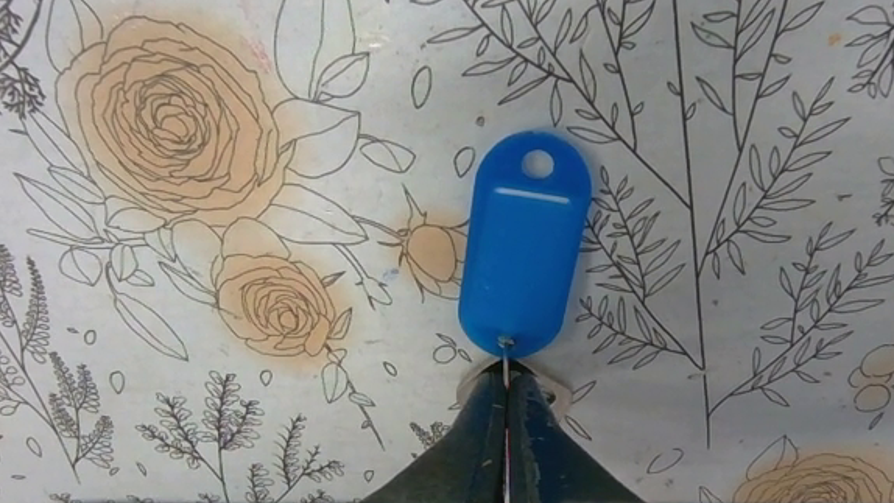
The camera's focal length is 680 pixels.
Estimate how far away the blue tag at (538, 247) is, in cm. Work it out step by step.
Physical size ≈ 2.1 cm
Endpoints: (470, 233), (576, 256)
Size in the image = √((576 − 470)² + (256 − 233)²) = 108 px
Depth = focal length × physical size ÷ size in the image = 680 × 2.1 ÷ 108 = 13.2 cm
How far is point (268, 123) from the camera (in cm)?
12.4
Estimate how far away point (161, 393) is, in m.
0.16
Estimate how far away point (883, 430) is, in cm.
15.9
